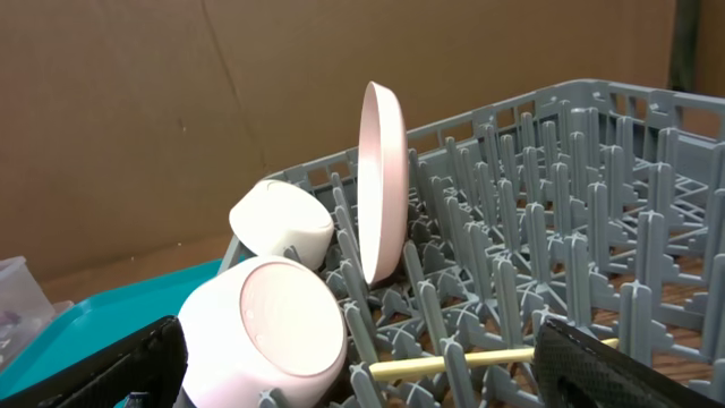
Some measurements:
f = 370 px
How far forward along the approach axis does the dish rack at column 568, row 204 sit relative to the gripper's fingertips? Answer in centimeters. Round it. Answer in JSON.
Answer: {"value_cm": 26}
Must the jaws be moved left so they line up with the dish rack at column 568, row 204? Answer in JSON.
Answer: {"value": false}
